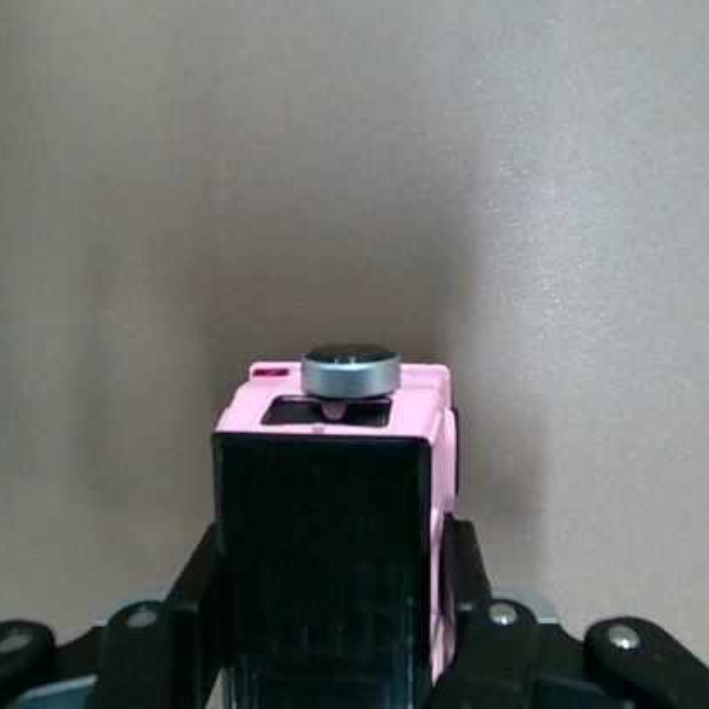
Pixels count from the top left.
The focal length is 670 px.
- What depth does the camera see the small round grey knob at (m)? If something is missing from the image, reply N/A.
- ~0.129 m
